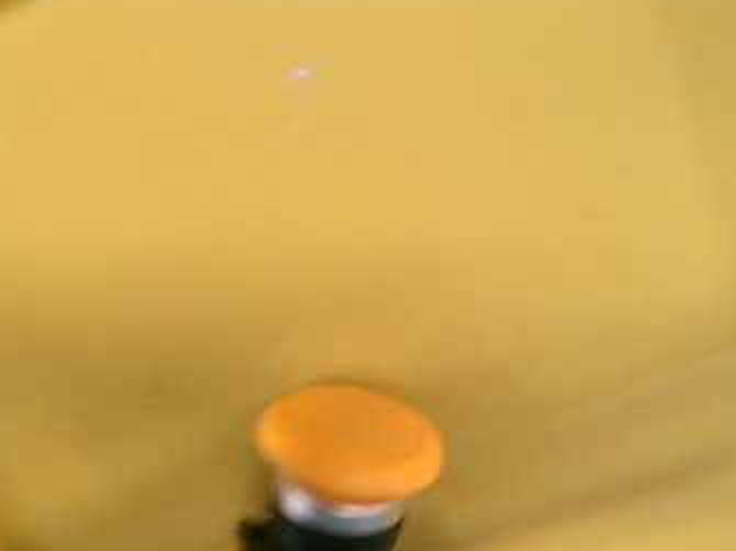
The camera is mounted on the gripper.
Please report the distance between the lens and the spot at pixel (258, 71). Use a full sentence.
Answer:
The spot at pixel (258, 71) sits 17.6 centimeters from the camera.
If you stretched a string from the spot at pixel (297, 475) straight to the spot at pixel (137, 91), how long would it be? Use a full sentence.
Answer:
The vector from the spot at pixel (297, 475) to the spot at pixel (137, 91) has a length of 8.5 centimeters.
Q: distance between the spot at pixel (258, 71) and the spot at pixel (497, 321)? Use a full sentence.
Answer:
The estimated distance from the spot at pixel (497, 321) to the spot at pixel (258, 71) is 7.5 centimeters.
How far back from the lens is the spot at pixel (554, 159)? Use a full sentence.
Answer:
The estimated depth of the spot at pixel (554, 159) from the camera is 18.6 centimeters.
Assess if the spot at pixel (677, 343) is at a larger distance from the camera than the spot at pixel (297, 475).
Answer:
Yes.
What's the as-the-crow-flies distance from the spot at pixel (677, 343) to the spot at pixel (684, 240)? Use a full sentence.
Answer:
The distance from the spot at pixel (677, 343) to the spot at pixel (684, 240) is 2.4 centimeters.
What distance separates the spot at pixel (497, 321) from the camera? Use a full sentence.
Answer:
As far as I can tell, the spot at pixel (497, 321) is 19.4 centimeters from the camera.
What's the depth of the spot at pixel (684, 240) in this frame? Use a full sentence.
Answer:
The depth of the spot at pixel (684, 240) is 19.3 centimeters.
